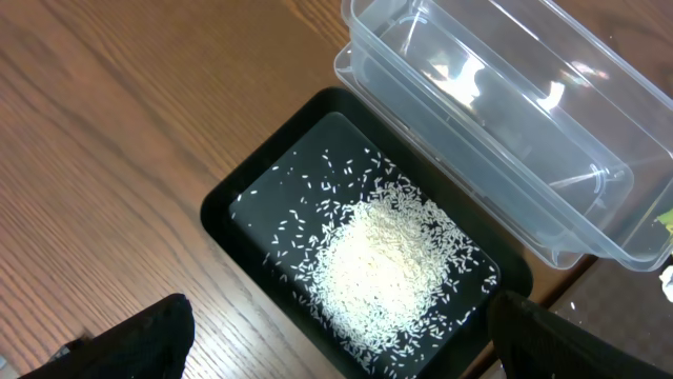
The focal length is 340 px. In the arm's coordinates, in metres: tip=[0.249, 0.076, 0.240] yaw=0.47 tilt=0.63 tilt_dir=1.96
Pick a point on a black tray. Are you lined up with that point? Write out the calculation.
Black tray: at (239, 221)
Spot straight below the gripper: (322, 266)
Gap right in the picture ≈ -0.083 m
Gap up in the picture ≈ 0.042 m
Picture right, in the arm's axes = (cos(yaw), sin(yaw)) = (cos(0.47), sin(0.47)) = (0.892, 0.453)
Picture up, in the arm's axes = (-sin(yaw), cos(yaw)) = (-0.453, 0.892)
Move = gap right × picture right + gap up × picture up = -0.083 × (0.892, 0.453) + 0.042 × (-0.453, 0.892) = (-0.093, 0.000) m
Target = tip + move = (0.249, 0.076) + (-0.093, 0.000) = (0.156, 0.076) m
Length of the move = √((-0.093)² + 0.000²) = 0.093 m
Lined up (within 0.02 m)? 0.093 ≥ 0.02, so no
